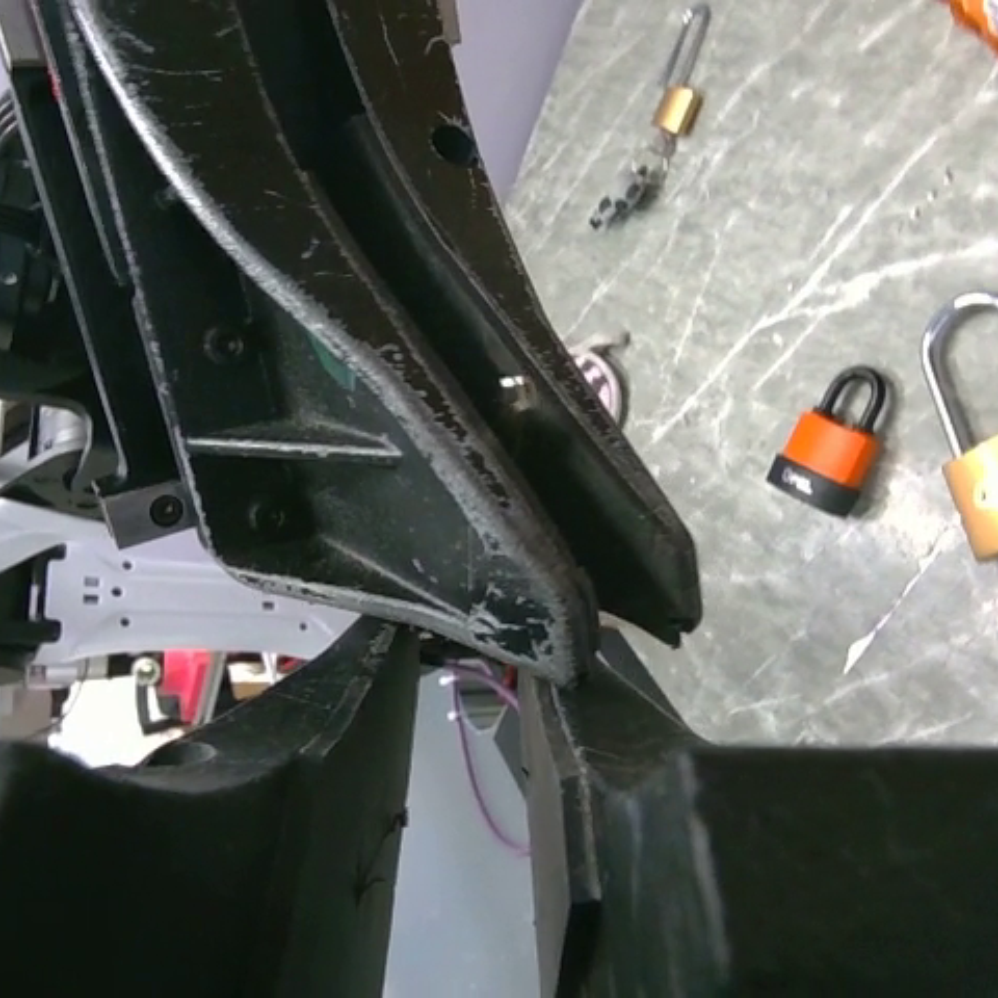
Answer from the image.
> Which direction of camera yaw, right or left, would bring the orange padlock closer to the middle of the image?
[A] right [B] left
A
> Does dragging the orange padlock rightward take it away from the middle of the image?
[A] yes [B] no
A
